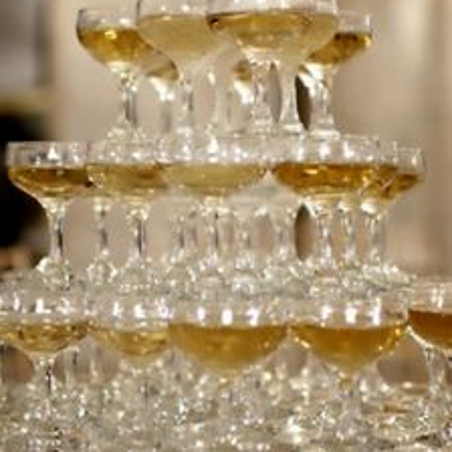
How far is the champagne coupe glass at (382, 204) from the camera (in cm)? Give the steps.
Edges: (395, 144), (377, 279)
Actual size ≈ 21.2 cm
Apparent size = √((395 - 377)² + (279 - 144)²) = 136 px
Focal length ≈ 1480 px
Depth = focal length × actual size / apparent size = 1480 × 21.2 / 136 = 230.7 cm
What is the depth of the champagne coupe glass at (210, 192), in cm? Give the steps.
Edges: (210, 133), (216, 281)
Actual size ≈ 20.3 cm
Apparent size = √((216 - 210)² + (281 - 133)²) = 148 px
Depth = focal length × actual size / apparent size = 1480 × 20.3 / 148 = 203.0 cm
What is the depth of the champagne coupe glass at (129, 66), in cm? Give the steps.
Edges: (86, 9), (125, 137)
Actual size ≈ 21.3 cm
Apparent size = √((125 - 86)² + (137 - 9)²) = 134 px
Depth = focal length × actual size / apparent size = 1480 × 21.3 / 134 = 235.3 cm
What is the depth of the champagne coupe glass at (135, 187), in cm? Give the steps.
Edges: (96, 143), (148, 269)
Actual size ≈ 19.8 cm
Apparent size = √((148 - 96)² + (269 - 143)²) = 136 px
Depth = focal length × actual size / apparent size = 1480 × 19.8 / 136 = 215.5 cm
